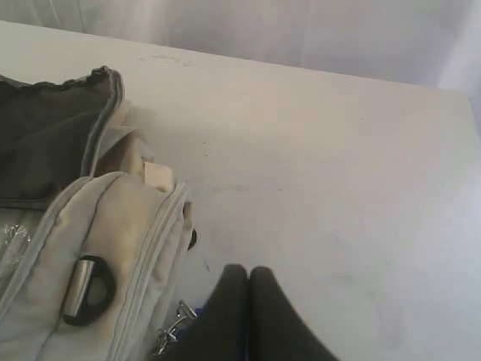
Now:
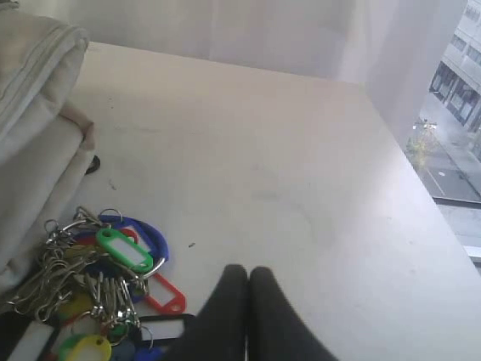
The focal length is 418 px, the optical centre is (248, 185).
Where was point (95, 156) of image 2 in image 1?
[193, 231]
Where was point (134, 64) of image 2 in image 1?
[226, 85]
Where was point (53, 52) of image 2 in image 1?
[160, 238]
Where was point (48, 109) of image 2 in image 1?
[157, 290]
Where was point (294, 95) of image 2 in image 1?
[387, 120]
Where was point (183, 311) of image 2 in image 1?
out of view
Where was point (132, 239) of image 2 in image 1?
hidden
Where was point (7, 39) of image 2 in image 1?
[123, 228]
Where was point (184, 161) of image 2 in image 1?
[269, 231]
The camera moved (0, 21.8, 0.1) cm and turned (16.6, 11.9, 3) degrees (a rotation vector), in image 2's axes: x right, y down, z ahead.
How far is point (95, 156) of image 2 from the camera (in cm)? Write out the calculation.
Same point in image 1: (193, 231)
Lens distortion: small
With the camera's turn undone = (193, 231) rotated by (-16.6, -11.9, -3) degrees = (98, 374)
Parallax in y = 374 - 156 = 218 px
Pixels from centre = 374 - 185 = 189 px
Depth = (focal length * move down - pixels from centre * move ahead) / parallax = (418 * 21.8 - 189 * 0.1) / 218 = (9112.4 - 18.9) / 218 = 9093.5 / 218 = 41.7 cm
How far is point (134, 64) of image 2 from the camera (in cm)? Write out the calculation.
Same point in image 1: (226, 85)
Lens distortion: small
With the camera's turn undone = (226, 85) rotated by (-16.6, -11.9, -3) degrees = (136, 211)
Parallax in y = 211 - 64 = 147 px
Pixels from centre = 211 - 185 = 26 px
Depth = (focal length * move down - pixels from centre * move ahead) / parallax = (418 * 21.8 - 26 * 0.1) / 147 = (9112.4 - 2.6) / 147 = 9109.8 / 147 = 62.0 cm
